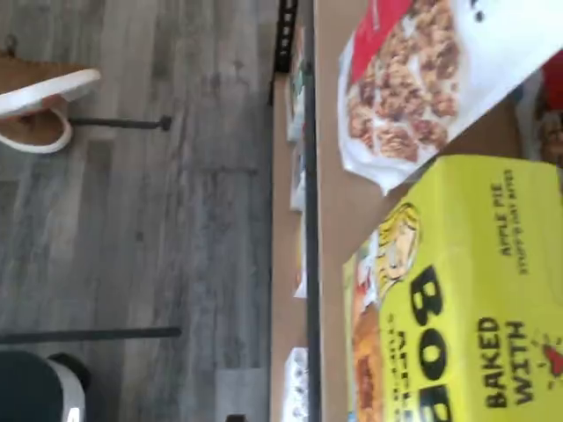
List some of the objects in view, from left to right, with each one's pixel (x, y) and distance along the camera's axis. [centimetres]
brown shoe: [26, 87], 101.4 cm
brown shoe: [47, 131], 112.6 cm
white patterned package: [295, 407], 75.2 cm
granola bag: [415, 75], 27.9 cm
yellow snack box: [454, 303], 18.4 cm
granola bag: [539, 99], 36.2 cm

